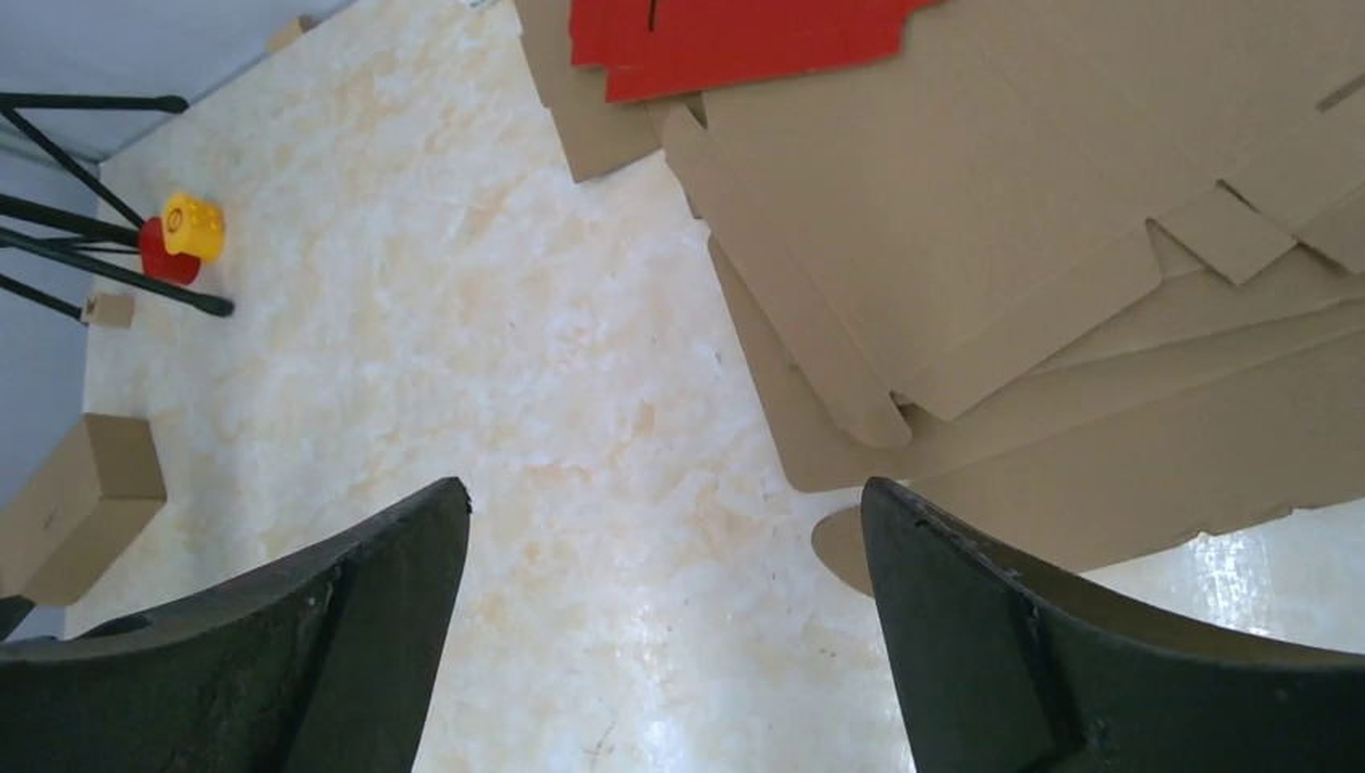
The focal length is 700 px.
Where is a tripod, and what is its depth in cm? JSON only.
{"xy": [97, 237], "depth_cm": 65.3}
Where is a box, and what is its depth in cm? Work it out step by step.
Location: (82, 508)
Edge pixels: (33, 475), (122, 550)
Span in the image = sqrt((122 - 33)^2 + (550 - 475)^2) = 116 px
Physical span ≈ 10.6 cm
Depth = focal length * physical span / span in the image = 700 * 10.6 / 116 = 64.0 cm
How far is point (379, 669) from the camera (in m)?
0.10
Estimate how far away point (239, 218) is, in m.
0.65
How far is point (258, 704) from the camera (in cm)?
7.3
